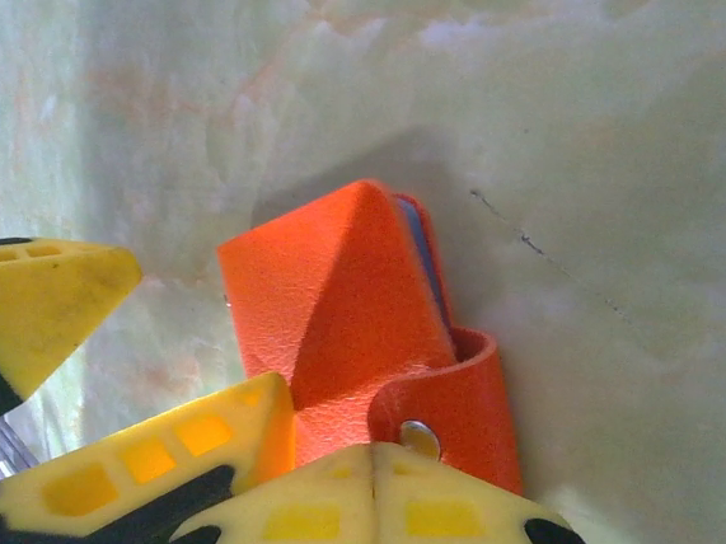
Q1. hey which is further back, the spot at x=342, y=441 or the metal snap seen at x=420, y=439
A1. The spot at x=342, y=441

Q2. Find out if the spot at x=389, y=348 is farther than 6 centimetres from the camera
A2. Yep

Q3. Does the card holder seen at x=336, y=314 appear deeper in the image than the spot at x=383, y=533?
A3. Yep

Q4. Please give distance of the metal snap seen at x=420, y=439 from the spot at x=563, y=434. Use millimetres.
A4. 27 millimetres

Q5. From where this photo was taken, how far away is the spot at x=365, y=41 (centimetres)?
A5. 10.6 centimetres

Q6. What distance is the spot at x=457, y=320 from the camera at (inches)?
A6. 4.0 inches

